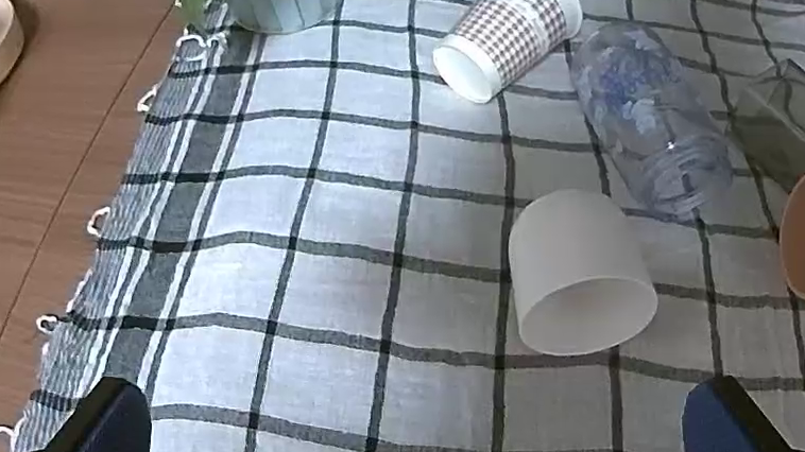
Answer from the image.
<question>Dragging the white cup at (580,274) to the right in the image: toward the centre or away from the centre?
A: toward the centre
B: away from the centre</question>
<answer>B: away from the centre</answer>
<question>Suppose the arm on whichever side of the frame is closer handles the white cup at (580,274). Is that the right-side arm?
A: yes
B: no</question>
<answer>A: yes</answer>
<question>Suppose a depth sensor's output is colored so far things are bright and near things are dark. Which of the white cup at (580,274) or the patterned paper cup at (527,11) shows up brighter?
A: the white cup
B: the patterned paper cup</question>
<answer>B: the patterned paper cup</answer>
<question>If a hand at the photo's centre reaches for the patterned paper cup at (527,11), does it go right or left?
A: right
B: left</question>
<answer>A: right</answer>
